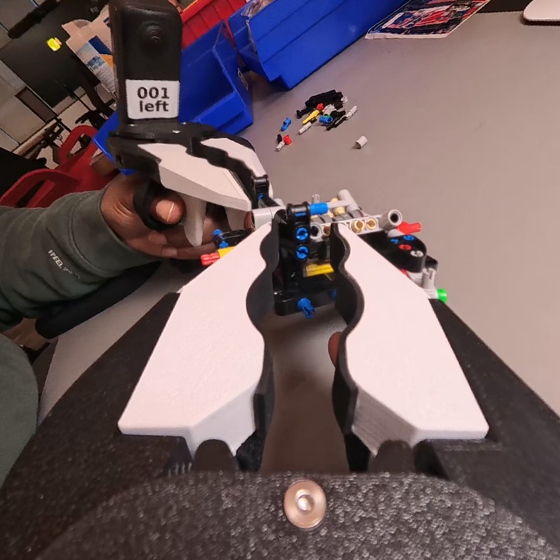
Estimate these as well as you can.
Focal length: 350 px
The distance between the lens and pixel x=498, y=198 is 0.185 metres.
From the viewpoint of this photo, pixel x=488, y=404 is 0.066 metres away.
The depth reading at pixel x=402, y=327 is 0.083 metres.
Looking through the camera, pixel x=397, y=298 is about 0.092 metres away.
